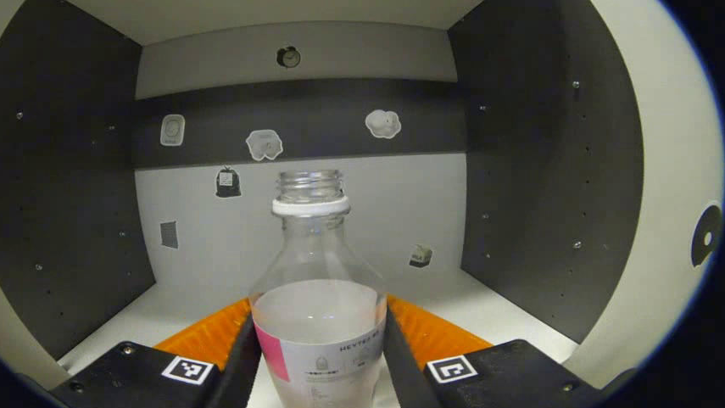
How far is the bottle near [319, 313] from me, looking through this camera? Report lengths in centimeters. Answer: 9.9 cm
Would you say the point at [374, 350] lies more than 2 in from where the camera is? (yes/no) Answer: yes
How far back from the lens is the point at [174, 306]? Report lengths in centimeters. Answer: 27.2 cm
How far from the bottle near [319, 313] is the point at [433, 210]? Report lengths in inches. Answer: 11.4 in
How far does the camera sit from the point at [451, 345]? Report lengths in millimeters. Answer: 94 mm
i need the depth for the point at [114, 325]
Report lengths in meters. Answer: 0.187 m
